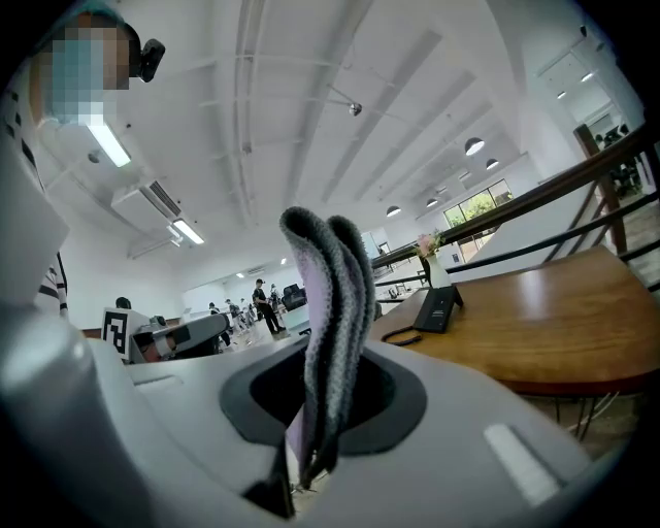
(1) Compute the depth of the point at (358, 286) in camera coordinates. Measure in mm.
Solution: The depth of the point at (358, 286) is 81 mm.
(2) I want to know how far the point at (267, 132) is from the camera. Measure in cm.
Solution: The point at (267, 132) has a depth from the camera of 243.0 cm.
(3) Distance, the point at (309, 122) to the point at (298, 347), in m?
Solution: The real-world distance between the point at (309, 122) and the point at (298, 347) is approximately 3.799 m.
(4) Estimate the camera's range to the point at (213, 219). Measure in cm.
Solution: Relative to the camera, the point at (213, 219) sits at a depth of 409.4 cm.
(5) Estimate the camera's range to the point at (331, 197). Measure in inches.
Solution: The camera is separated from the point at (331, 197) by 221.4 in.
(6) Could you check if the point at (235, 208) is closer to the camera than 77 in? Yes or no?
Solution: no
